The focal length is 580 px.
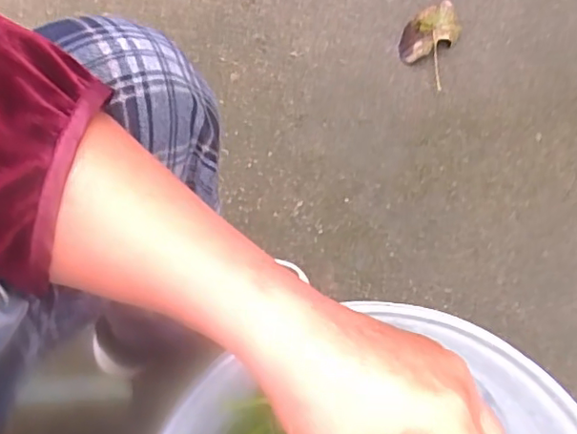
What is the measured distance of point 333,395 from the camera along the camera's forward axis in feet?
0.722

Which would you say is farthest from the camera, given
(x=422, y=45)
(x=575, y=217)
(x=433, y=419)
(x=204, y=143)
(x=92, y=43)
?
(x=422, y=45)

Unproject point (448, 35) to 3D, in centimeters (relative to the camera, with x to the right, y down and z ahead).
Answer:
(22.0, -24.9, 79.5)

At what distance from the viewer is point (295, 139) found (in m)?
0.792

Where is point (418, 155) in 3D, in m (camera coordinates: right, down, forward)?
(0.173, -0.082, 0.776)

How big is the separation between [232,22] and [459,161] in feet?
1.272

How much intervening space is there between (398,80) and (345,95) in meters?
0.077

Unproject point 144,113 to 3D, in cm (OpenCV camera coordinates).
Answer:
(-7.3, -5.3, 29.5)

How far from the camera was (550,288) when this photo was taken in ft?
2.296

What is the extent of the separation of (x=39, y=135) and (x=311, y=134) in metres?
0.585

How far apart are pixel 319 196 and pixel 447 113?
0.701ft

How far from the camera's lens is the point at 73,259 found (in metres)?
0.239

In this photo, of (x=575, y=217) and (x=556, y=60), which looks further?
(x=556, y=60)

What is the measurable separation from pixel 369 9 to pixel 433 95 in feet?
0.563

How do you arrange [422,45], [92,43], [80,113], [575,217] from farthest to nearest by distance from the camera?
[422,45]
[575,217]
[92,43]
[80,113]

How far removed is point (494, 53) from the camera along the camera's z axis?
824mm

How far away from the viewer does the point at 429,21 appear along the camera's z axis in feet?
2.675

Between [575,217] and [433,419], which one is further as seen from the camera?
[575,217]

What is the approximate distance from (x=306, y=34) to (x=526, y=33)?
31.5cm

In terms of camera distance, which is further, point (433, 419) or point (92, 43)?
point (92, 43)

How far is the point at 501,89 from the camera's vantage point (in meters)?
0.802

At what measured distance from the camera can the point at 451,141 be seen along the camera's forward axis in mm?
778

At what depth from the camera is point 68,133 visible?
0.769ft
